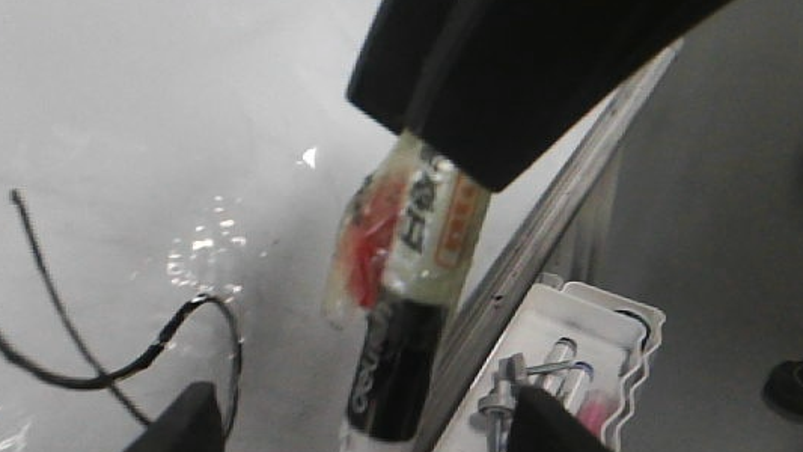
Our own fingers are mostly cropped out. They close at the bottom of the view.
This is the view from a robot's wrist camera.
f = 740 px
(1) How far up or down in the gripper frame must the TCP shift to be aligned with the marker located at 443,211 (inches)?
Solution: up by 1.2
(2) Give the lateral move that would center the gripper on the marker located at 443,211. Report lengths in inches.
Solution: right by 0.6
(3) Along the tool's pointing axis, how far past the tip is the marker located at 443,211 (inches)? Digits only.
Solution: 0.9
